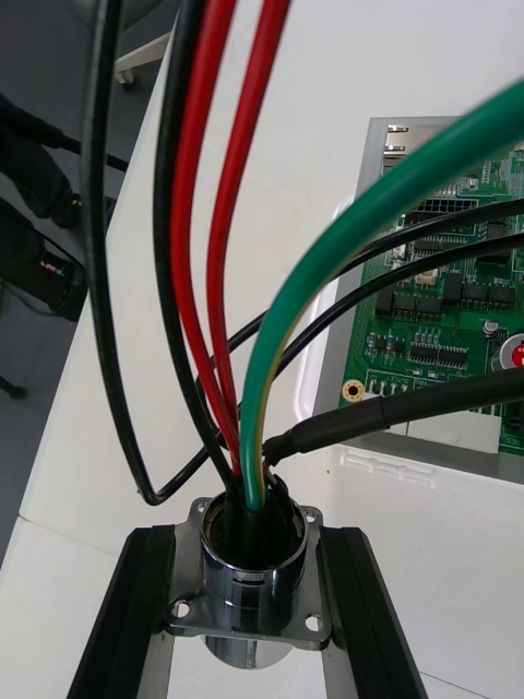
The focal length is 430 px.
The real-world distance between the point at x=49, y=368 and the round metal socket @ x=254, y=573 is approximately 1104 mm.
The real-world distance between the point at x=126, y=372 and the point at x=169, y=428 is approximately 67 mm.
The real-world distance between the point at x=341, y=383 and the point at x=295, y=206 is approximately 234 mm.
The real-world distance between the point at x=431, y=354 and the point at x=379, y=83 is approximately 316 mm.
